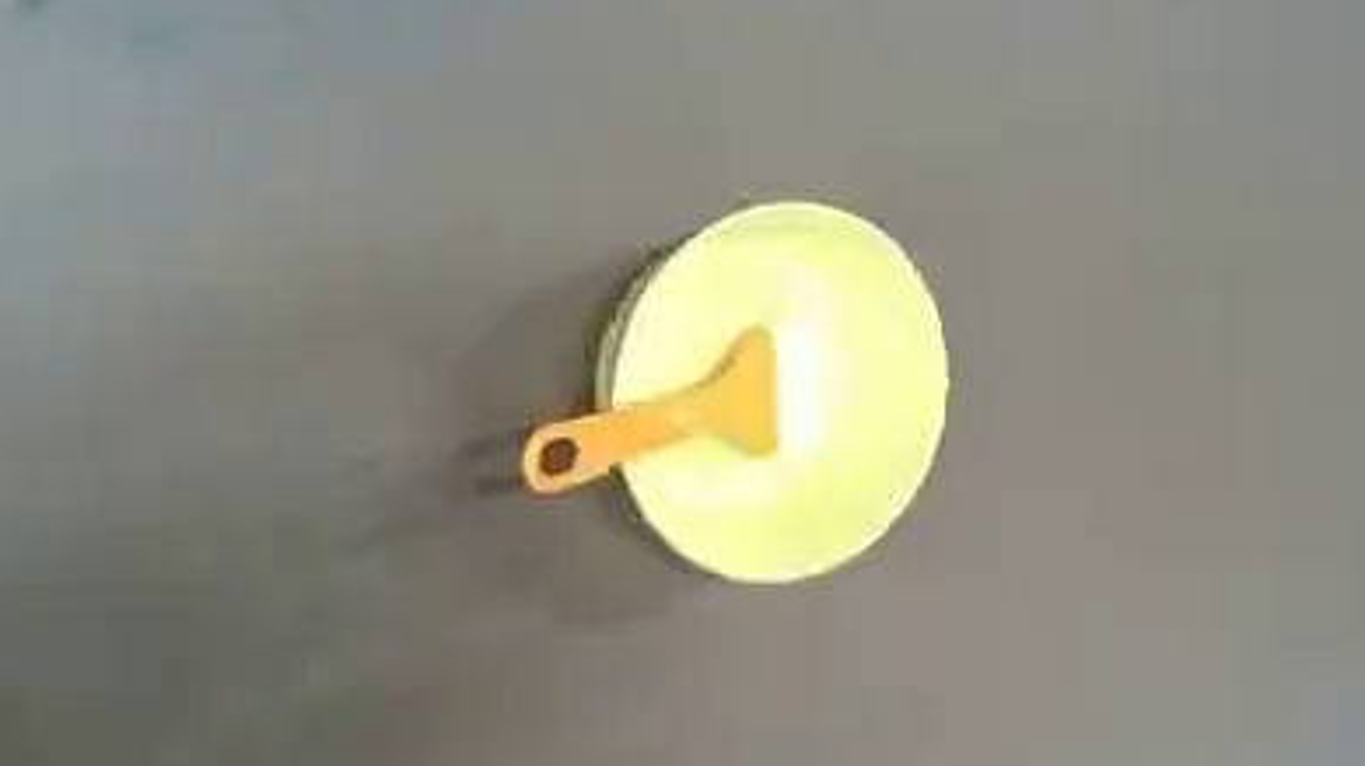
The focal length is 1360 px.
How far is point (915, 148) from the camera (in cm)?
47.7
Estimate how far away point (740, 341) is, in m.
0.45
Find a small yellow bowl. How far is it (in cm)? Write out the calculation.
Location: (803, 271)
Edges: (700, 231), (860, 550)
Apparent size = √((860 - 700)² + (550 - 231)²) = 357 px
True size ≈ 11.6 cm
Distance = focal length · true size / apparent size = 1360 · 11.6 / 357 = 44.2 cm
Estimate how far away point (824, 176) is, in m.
0.46
